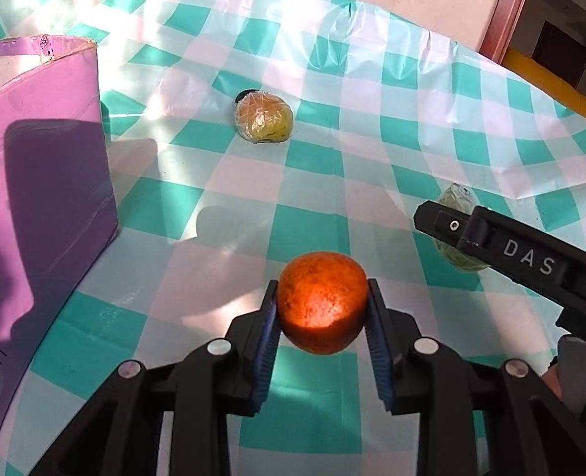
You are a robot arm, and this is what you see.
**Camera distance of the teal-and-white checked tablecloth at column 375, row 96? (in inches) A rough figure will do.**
16

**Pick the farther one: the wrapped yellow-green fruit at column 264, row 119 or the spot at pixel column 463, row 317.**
wrapped yellow-green fruit at column 264, row 119

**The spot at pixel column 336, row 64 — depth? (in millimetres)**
396

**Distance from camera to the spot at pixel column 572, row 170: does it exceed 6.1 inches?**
Yes

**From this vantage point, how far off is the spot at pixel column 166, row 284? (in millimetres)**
163

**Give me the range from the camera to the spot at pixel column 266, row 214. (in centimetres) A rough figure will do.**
22

